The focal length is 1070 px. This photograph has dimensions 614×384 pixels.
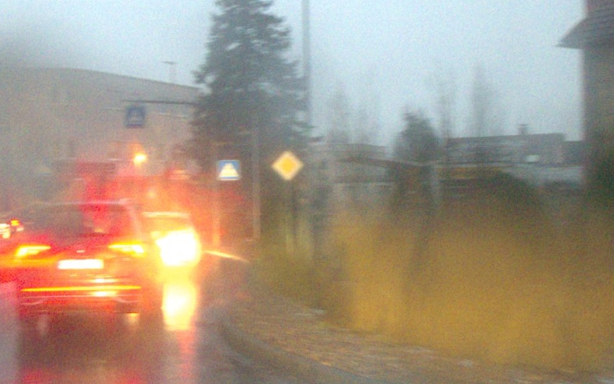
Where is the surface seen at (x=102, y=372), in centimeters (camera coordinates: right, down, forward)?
(-249, 210, 1292)

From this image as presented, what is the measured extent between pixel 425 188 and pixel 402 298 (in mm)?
14216

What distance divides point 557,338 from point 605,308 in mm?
475

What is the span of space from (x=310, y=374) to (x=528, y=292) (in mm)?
2101

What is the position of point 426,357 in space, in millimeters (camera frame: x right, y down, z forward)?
(1118, 1482, 10137)

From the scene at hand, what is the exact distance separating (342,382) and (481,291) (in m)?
2.34

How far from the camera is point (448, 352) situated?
10.4 meters

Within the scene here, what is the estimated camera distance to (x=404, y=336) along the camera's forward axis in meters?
11.2

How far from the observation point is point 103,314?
12906 mm

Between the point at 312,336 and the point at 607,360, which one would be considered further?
the point at 312,336

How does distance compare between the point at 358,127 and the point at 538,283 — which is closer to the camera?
the point at 538,283

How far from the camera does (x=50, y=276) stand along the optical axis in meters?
12.9

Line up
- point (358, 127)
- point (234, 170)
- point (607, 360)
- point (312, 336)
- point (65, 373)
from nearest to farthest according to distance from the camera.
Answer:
point (607, 360), point (312, 336), point (65, 373), point (358, 127), point (234, 170)

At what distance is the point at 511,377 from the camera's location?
8.76 metres

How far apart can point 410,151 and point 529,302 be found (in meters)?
16.4

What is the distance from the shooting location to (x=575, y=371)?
919 centimetres

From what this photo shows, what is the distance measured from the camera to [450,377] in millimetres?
9024

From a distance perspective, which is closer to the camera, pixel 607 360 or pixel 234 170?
pixel 607 360

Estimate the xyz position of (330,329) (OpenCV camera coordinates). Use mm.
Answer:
(276, 1549, 12678)

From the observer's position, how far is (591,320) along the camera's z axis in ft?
30.5

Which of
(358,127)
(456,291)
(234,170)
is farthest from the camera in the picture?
(234,170)

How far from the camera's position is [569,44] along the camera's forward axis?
37.8 m

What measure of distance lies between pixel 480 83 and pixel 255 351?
41.8 ft
